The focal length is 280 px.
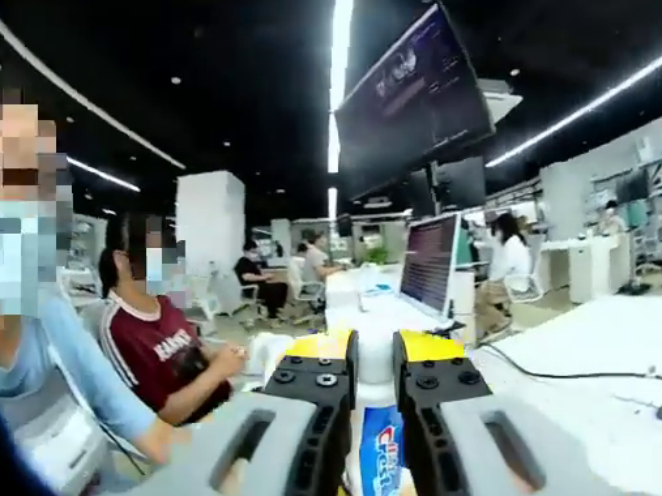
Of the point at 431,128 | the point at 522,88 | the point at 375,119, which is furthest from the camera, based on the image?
the point at 522,88

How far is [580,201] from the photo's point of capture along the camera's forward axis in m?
3.678

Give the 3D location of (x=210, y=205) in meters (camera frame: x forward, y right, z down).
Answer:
(4.566, -2.161, -0.690)

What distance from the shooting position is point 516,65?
2.050 metres

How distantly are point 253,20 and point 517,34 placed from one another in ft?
8.247

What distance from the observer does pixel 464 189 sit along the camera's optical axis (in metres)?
1.864

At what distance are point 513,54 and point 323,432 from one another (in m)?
3.324

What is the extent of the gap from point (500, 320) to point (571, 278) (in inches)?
52.80

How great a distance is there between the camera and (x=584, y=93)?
210.9 centimetres

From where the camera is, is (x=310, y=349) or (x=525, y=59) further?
(x=525, y=59)

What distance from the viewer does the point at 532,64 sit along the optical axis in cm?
195.0

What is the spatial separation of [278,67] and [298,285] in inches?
112.87

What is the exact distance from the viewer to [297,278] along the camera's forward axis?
4.004 metres

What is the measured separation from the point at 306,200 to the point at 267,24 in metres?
4.348

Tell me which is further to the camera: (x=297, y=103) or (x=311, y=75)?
(x=297, y=103)

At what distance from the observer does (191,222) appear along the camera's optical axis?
14.817ft

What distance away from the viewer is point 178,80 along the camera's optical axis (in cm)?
235.6

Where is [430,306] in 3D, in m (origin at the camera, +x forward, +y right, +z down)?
(0.624, 0.233, 0.144)

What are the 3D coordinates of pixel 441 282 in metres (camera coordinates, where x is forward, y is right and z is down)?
(0.583, 0.246, 0.082)

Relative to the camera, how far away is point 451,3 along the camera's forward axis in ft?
4.731

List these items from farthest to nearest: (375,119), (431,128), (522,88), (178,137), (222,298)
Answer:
1. (222,298)
2. (178,137)
3. (522,88)
4. (375,119)
5. (431,128)

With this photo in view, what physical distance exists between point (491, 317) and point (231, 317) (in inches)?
155.97

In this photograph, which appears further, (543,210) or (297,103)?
(543,210)
